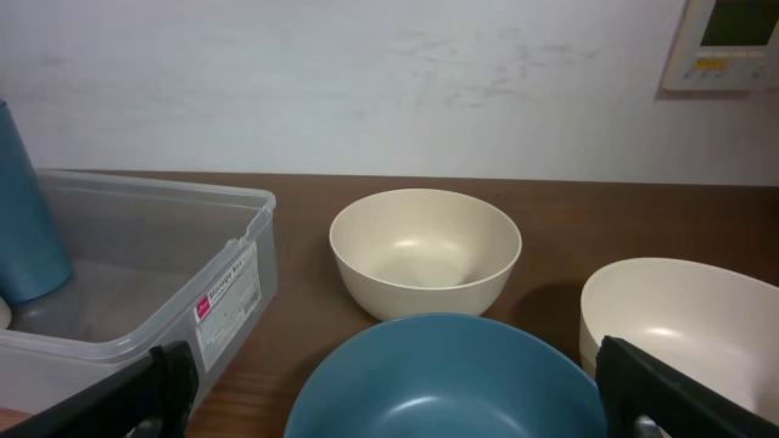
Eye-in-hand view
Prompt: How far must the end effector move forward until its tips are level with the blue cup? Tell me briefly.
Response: 23.5 cm.

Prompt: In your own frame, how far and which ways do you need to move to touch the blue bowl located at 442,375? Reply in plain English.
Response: 3.7 cm to the right, 13.5 cm down and 12.5 cm forward, relative to the hand.

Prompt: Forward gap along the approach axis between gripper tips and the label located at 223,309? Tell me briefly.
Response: 14.5 cm in the pointing direction.

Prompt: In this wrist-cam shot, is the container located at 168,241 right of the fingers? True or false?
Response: False.

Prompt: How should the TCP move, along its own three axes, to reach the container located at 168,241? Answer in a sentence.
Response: The hand-frame displacement from the fingertips to the container located at 168,241 is 21.2 cm to the left, 10.7 cm down and 26.2 cm forward.

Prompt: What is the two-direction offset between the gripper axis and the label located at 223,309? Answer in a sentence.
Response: The sideways and vertical offset from the gripper's axis to the label located at 223,309 is 11.2 cm to the left and 9.7 cm down.

